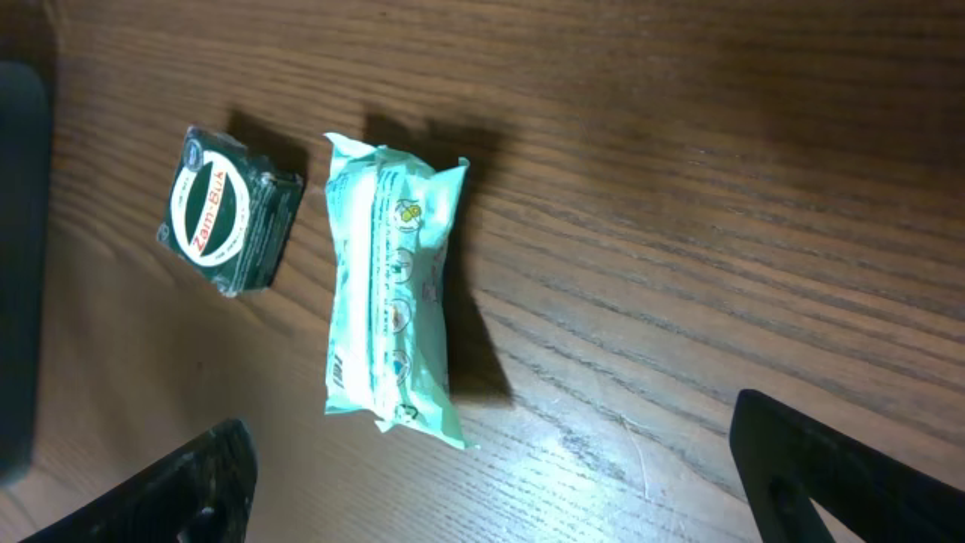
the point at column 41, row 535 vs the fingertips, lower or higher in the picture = lower
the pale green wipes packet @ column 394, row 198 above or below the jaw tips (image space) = above
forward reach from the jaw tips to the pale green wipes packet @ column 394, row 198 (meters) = 0.09
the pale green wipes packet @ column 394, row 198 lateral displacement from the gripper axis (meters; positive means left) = +0.03
